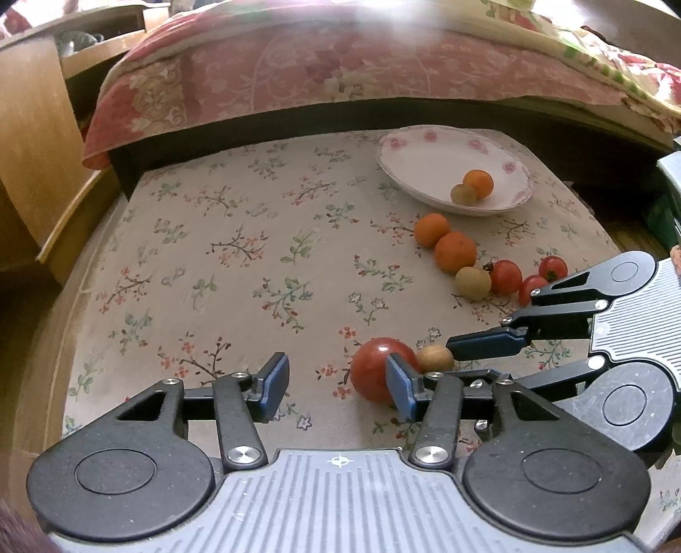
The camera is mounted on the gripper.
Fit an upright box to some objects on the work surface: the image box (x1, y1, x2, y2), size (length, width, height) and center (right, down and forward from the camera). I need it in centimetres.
- red cherry tomato: [484, 259, 523, 295]; [3.1, 2.2, 2.7]; [13.4, 0.4, 24.2] cm

